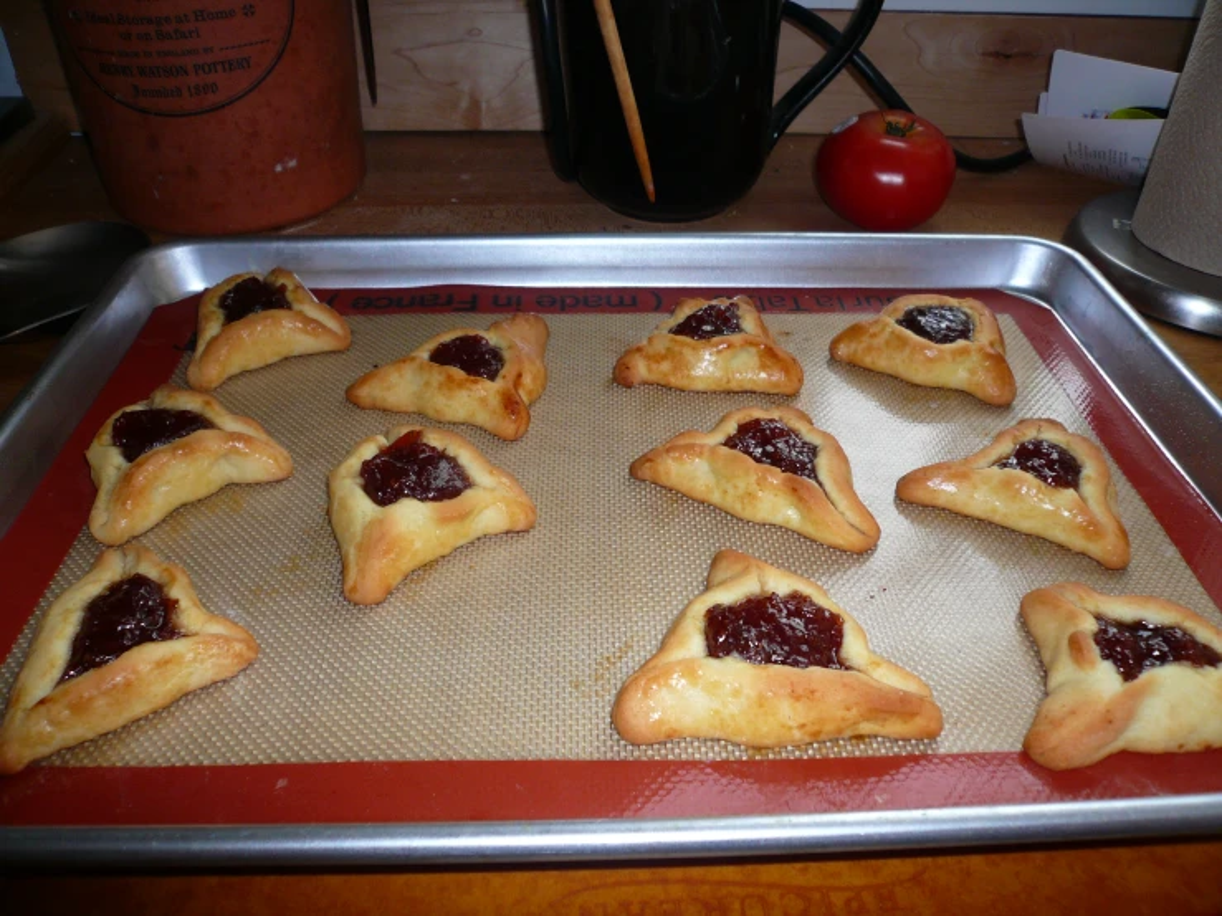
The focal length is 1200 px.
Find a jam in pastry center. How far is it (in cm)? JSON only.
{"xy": [776, 632], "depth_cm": 39.3}
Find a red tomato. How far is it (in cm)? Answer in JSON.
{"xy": [885, 171], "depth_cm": 59.4}
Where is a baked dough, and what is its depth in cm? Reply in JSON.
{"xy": [768, 687], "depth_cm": 37.4}
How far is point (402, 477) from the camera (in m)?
0.44
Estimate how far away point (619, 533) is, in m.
0.44
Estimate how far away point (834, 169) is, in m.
0.61
